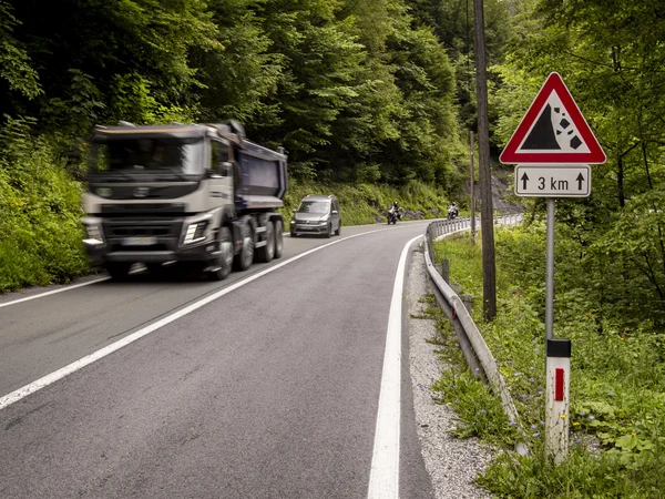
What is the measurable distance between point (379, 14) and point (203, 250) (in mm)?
36642

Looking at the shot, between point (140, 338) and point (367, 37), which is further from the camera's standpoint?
point (367, 37)

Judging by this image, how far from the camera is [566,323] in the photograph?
9257 millimetres

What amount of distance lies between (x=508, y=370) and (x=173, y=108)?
16973mm

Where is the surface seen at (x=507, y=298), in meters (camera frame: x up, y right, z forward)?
(-1.00, 3.53, 10.97)

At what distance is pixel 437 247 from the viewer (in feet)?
66.7

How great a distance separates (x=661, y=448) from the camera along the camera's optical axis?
11.7 feet

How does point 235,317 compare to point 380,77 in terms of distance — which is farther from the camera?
point 380,77

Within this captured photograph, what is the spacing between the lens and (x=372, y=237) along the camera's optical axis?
993 inches

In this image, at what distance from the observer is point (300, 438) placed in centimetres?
392

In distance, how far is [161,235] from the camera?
400 inches

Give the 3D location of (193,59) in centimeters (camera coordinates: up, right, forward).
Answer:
(782, -571, 2283)

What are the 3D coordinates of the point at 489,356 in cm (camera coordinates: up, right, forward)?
(-91, 133, 461)

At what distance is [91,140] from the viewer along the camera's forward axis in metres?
10.7

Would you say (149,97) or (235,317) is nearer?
(235,317)

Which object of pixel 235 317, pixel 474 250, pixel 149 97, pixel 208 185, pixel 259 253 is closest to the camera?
pixel 235 317

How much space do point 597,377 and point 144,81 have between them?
53.8 ft

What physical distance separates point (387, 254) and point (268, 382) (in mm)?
13053

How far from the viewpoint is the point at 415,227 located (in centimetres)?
3559

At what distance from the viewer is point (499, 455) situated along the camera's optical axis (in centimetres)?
365

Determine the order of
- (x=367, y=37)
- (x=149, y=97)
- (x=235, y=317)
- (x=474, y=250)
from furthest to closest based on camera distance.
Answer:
(x=367, y=37), (x=474, y=250), (x=149, y=97), (x=235, y=317)

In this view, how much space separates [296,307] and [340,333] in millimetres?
1732

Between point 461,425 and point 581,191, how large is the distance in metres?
1.94
